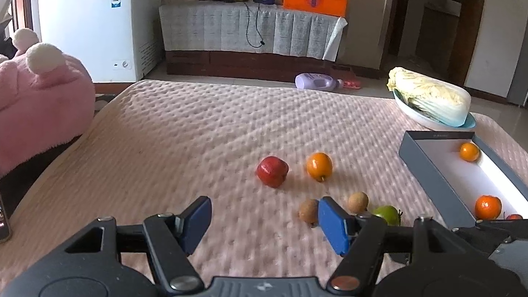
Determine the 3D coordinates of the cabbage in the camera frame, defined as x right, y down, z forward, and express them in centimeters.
(36.2, -7.1, 46.0)
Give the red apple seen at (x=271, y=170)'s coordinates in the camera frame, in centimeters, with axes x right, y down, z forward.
(0.6, 3.6, 30.3)
